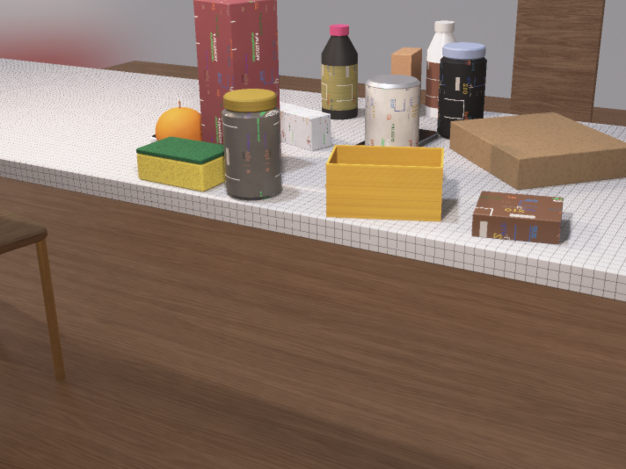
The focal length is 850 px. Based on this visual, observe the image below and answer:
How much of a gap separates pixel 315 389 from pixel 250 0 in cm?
151.9

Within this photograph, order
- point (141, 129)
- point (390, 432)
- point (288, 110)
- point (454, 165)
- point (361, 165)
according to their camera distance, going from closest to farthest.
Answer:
point (361, 165) → point (454, 165) → point (288, 110) → point (141, 129) → point (390, 432)

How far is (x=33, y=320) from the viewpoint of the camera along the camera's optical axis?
9.114 feet

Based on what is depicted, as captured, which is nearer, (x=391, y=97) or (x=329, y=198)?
(x=329, y=198)

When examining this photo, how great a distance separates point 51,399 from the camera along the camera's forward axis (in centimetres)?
233.8

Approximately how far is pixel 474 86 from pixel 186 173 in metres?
0.430

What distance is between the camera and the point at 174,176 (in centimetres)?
103.8

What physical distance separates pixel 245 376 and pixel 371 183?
1.605 metres

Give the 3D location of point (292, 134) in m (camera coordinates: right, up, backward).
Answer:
(-0.029, 0.140, -1.202)

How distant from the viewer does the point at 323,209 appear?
37.88 inches

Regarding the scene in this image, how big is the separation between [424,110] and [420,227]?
0.525 m

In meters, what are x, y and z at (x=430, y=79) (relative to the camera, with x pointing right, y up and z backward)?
(0.183, 0.242, -1.330)

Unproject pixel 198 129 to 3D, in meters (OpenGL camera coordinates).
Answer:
(-0.152, 0.139, -1.134)

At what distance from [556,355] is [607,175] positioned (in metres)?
1.577

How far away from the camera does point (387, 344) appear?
259.2cm

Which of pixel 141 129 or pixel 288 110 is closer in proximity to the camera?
pixel 288 110

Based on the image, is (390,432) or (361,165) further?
(390,432)

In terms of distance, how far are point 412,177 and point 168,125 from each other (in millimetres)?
378

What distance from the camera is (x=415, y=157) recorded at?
975 mm

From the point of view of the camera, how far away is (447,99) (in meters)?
1.202

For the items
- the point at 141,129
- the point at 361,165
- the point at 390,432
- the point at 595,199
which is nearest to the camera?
the point at 361,165

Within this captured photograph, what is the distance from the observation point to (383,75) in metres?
1.045

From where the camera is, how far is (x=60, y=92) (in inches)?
61.20
